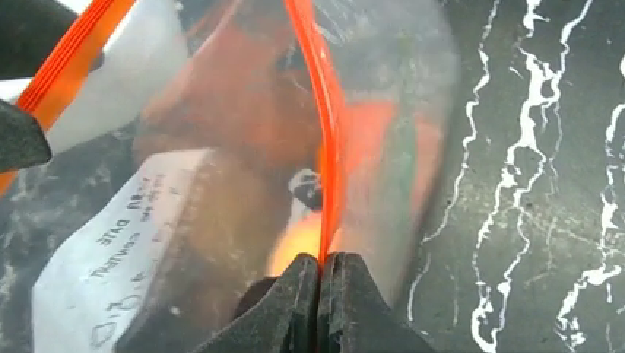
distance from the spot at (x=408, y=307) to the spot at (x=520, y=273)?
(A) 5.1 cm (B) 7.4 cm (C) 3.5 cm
(B)
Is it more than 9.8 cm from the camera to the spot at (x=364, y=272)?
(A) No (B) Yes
(B)
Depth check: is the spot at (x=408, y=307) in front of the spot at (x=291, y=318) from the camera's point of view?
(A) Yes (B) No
(B)
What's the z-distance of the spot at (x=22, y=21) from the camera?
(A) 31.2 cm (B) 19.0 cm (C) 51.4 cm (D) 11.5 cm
(B)
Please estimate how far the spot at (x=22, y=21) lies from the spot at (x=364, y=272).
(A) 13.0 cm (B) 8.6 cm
(A)
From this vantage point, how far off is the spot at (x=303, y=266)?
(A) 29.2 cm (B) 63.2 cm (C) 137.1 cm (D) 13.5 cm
(D)
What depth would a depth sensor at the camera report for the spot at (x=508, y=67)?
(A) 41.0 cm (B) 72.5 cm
(A)
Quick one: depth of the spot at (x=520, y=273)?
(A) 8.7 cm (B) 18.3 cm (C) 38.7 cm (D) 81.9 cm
(C)
